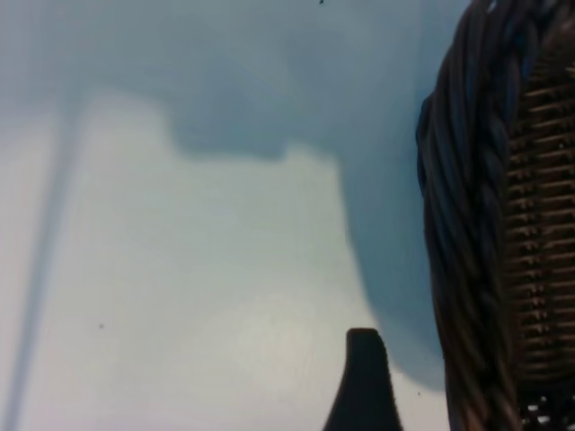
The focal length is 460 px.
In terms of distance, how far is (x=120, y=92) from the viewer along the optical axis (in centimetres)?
17.8

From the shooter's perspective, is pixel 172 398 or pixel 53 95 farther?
pixel 172 398

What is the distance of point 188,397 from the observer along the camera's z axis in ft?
0.68

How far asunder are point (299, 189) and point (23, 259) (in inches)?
4.53

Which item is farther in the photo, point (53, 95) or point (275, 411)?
point (275, 411)

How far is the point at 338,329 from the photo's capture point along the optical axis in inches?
8.19

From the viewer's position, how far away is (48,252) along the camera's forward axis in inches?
7.44

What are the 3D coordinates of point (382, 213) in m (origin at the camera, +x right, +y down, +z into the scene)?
(0.038, 0.004, 0.198)

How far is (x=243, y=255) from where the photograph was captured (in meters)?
0.20

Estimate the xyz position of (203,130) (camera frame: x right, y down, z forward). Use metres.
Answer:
(-0.035, -0.029, 0.184)

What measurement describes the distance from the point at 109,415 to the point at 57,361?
1.32 inches

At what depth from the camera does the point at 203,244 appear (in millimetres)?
194

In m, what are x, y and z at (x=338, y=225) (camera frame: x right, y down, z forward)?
(0.019, 0.009, 0.197)

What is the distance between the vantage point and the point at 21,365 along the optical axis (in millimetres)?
199

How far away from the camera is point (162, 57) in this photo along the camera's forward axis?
177 mm

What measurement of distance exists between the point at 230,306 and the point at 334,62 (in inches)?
4.35

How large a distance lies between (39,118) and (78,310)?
0.261ft

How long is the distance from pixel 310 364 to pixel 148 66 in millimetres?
143

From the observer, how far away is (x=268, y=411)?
0.21 m

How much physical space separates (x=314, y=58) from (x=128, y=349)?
0.14m
